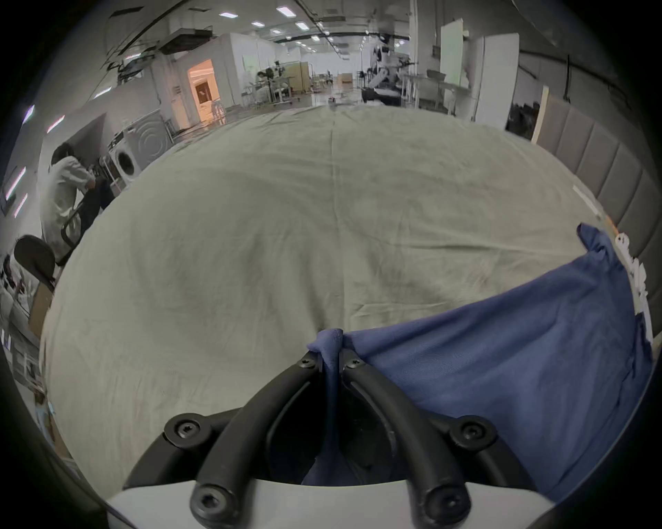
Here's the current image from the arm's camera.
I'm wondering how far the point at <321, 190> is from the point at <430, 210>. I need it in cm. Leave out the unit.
11.3
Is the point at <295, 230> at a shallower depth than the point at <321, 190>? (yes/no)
Yes
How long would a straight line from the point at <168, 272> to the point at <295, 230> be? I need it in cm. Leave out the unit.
13.5
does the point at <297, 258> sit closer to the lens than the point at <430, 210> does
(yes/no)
Yes
